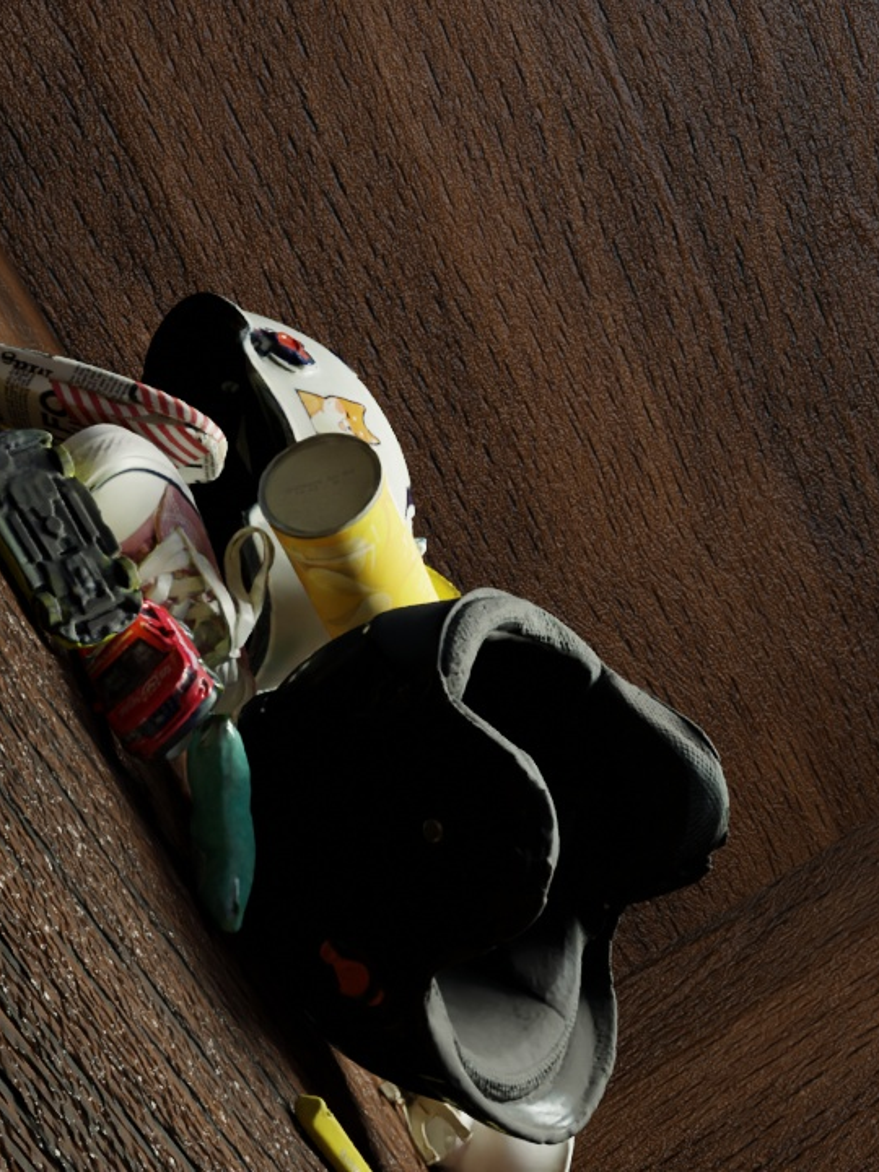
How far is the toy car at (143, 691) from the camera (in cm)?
69.0
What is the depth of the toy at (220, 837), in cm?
66.7
